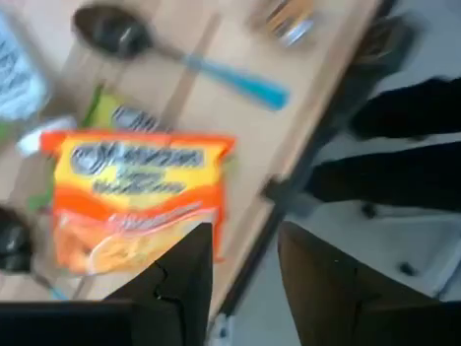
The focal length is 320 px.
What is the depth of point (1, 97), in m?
0.22
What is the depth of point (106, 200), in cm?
23.5
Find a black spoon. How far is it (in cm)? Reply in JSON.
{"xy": [0, 228], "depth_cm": 27.0}
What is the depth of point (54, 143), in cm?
22.1
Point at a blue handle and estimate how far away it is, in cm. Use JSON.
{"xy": [252, 85], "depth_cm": 30.9}
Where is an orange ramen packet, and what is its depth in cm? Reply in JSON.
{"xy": [138, 180], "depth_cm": 24.2}
